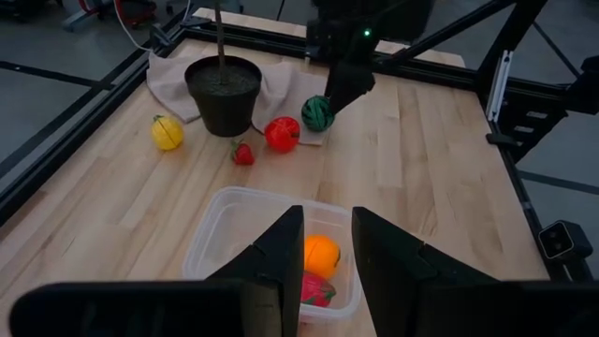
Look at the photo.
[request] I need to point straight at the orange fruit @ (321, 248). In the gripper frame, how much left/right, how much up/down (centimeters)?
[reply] right: 1.2 cm, down: 15.0 cm
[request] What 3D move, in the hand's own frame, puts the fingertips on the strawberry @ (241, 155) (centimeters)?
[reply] left: 10.6 cm, down: 8.5 cm, forward: 36.2 cm
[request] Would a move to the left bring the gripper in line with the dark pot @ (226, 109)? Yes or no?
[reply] yes
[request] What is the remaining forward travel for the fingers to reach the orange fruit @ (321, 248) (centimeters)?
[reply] 20.6 cm
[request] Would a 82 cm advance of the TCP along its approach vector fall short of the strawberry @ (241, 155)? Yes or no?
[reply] no
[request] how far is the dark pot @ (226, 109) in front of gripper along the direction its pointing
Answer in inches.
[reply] 14.9 in
